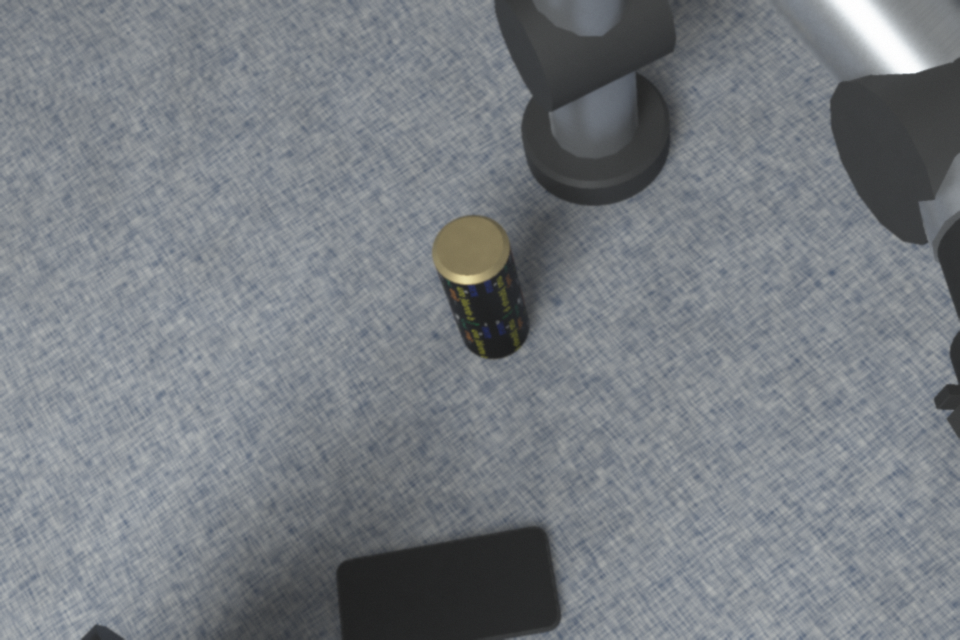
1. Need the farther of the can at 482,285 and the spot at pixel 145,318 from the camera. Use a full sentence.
Between the can at 482,285 and the spot at pixel 145,318, the object deeper in the scene is the spot at pixel 145,318.
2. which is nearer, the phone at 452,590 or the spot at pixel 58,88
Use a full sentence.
The nearer to the camera, of the phone at 452,590 and the spot at pixel 58,88, is the phone at 452,590.
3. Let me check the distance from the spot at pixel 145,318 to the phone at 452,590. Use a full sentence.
The direct distance between the spot at pixel 145,318 and the phone at 452,590 works out to 13.5 inches.
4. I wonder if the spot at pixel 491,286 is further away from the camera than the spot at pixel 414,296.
No.
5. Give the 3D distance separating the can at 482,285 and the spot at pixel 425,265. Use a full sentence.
The Euclidean distance from the can at 482,285 to the spot at pixel 425,265 measures 6.4 inches.
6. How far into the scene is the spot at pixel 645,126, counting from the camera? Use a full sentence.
From where the picture was taken, the spot at pixel 645,126 is about 39.1 inches away.
